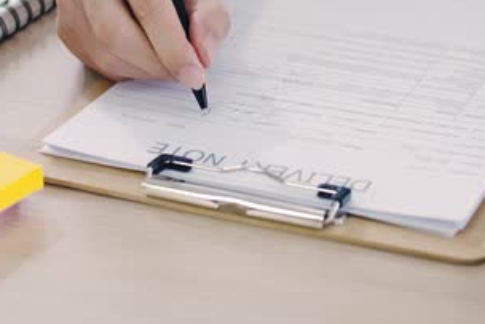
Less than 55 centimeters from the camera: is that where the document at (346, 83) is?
no
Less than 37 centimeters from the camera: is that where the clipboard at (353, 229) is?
no
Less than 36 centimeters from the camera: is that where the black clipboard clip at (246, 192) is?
no
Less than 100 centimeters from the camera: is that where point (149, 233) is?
yes
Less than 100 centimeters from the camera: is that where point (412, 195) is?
yes
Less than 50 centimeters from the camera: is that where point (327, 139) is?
no
